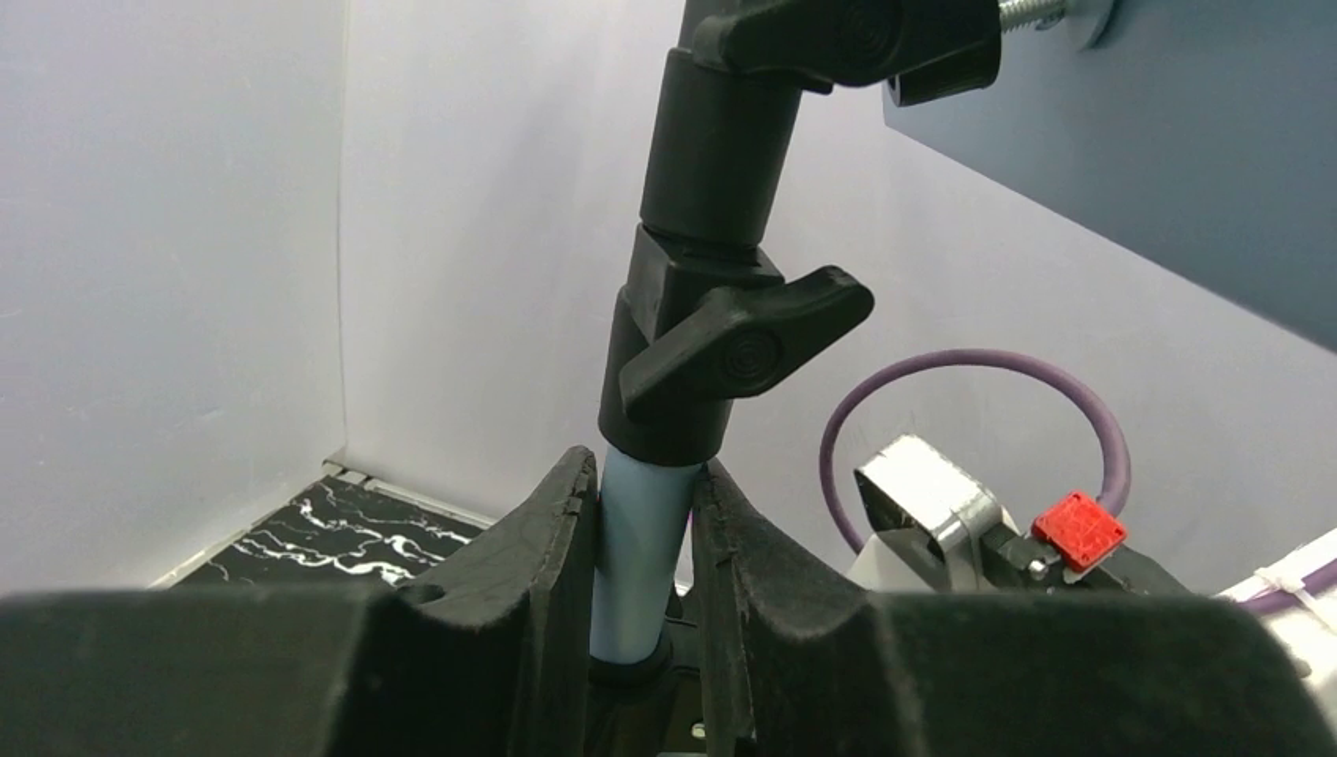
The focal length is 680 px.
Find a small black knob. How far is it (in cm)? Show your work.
Pixel: (754, 331)
Opposite edges: (733, 289), (758, 393)
Span in pixels = sqrt((758 - 733)^2 + (393 - 289)^2) = 107 px
Actual span ≈ 1.7 cm
Depth = focal length * actual span / span in pixels = 680 * 1.7 / 107 = 10.8 cm
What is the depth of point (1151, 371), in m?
0.540
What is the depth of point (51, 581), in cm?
47.0
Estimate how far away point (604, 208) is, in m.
0.598
